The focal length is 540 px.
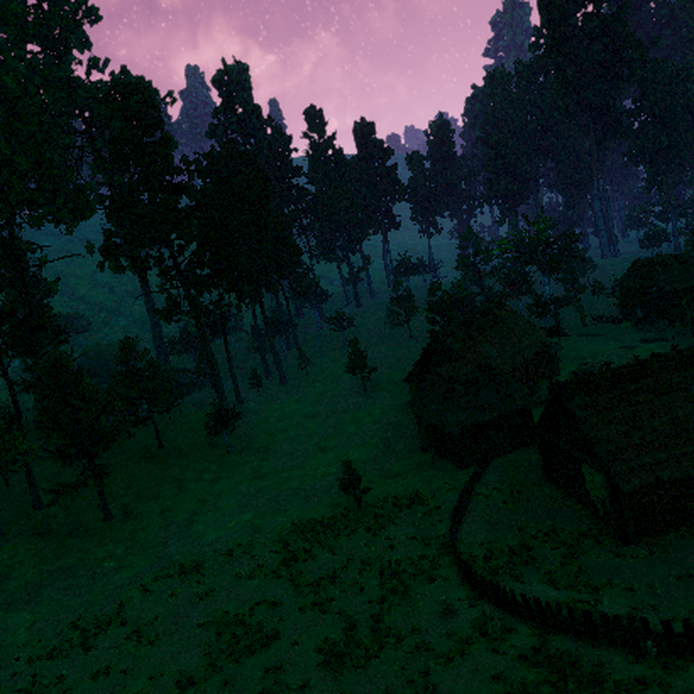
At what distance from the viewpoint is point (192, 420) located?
5764 centimetres

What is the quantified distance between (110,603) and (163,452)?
19.3 meters

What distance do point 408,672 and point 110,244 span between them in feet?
139

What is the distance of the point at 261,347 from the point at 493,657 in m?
54.1

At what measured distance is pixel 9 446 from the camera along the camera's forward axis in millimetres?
38819

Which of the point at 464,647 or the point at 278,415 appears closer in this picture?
the point at 464,647

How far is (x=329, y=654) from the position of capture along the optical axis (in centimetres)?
2550

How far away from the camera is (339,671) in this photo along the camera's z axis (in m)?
24.3

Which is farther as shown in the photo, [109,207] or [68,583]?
[109,207]

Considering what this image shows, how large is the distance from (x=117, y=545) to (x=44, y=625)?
7519 millimetres

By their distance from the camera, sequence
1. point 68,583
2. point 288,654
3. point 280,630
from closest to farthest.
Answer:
point 288,654 < point 280,630 < point 68,583

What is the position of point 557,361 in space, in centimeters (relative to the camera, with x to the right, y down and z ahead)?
(2106, 132, 5819)

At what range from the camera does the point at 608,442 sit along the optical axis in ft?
102

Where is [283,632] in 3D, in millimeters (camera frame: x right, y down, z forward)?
(-3351, 14174, 27672)

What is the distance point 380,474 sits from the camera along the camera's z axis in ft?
137

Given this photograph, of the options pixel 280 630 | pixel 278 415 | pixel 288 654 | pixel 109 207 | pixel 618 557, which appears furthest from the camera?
pixel 278 415

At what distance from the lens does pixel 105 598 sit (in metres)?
33.5

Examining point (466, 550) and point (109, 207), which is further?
point (109, 207)

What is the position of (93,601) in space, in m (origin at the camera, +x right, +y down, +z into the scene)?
(-15.99, 15.92, 33.30)

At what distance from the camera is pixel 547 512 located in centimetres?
3504

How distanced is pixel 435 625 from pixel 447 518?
955cm

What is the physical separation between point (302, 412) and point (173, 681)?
34.7 m

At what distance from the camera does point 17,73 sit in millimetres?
53671
